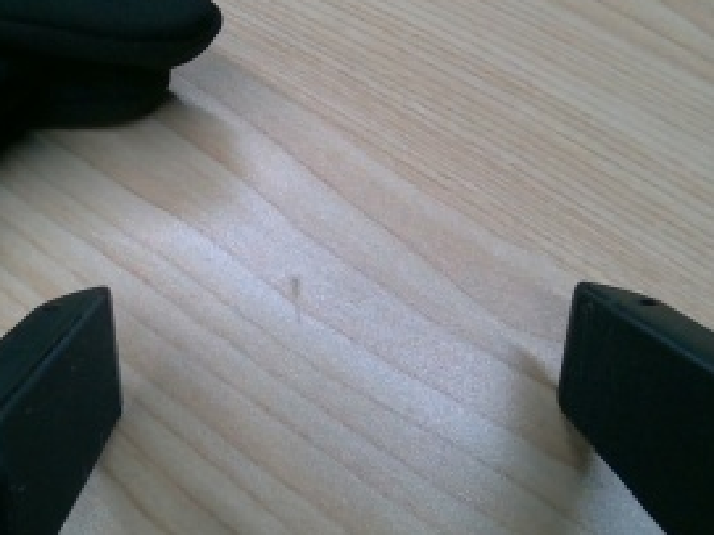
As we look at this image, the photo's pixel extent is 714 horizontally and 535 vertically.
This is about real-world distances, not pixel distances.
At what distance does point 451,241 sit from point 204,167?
2.21 inches

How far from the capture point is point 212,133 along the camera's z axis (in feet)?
0.428

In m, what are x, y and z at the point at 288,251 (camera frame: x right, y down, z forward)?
(-0.014, -0.003, 0.117)

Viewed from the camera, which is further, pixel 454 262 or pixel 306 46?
pixel 306 46

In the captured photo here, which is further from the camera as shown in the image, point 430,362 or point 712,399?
point 430,362

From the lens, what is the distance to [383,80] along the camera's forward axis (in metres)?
0.144

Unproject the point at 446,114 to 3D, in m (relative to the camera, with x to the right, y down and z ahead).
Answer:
(0.021, -0.036, 0.140)

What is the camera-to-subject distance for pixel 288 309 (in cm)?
11.0

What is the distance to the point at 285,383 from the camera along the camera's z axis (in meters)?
0.103

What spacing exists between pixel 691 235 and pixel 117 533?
127 mm

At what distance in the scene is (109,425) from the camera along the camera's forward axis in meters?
0.089

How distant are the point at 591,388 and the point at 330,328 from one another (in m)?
0.046

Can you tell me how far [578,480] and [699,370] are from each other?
0.135ft

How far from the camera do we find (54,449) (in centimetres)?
6.5

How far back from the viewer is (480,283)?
118 mm

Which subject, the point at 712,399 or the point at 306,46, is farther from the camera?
the point at 306,46

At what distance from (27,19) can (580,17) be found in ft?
0.455

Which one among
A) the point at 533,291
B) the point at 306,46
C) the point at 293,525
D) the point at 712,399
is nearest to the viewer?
the point at 712,399

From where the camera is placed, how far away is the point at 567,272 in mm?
121

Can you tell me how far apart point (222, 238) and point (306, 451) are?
0.046 meters

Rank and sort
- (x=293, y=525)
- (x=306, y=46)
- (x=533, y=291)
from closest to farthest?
(x=293, y=525)
(x=533, y=291)
(x=306, y=46)

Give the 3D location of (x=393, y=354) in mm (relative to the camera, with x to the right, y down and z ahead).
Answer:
(7, 16, 108)

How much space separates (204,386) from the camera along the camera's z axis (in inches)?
3.98
